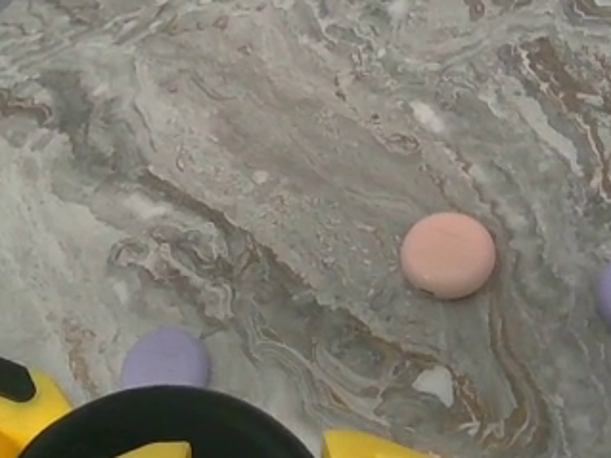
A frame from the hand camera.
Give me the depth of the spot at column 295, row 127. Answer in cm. 50.8 cm
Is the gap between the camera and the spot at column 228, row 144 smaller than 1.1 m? yes
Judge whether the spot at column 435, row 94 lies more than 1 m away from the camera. no
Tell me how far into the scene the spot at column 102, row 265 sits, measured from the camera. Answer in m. 0.482 m
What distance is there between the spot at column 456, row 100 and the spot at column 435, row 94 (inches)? 0.6 in
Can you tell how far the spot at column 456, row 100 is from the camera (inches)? 19.2 in
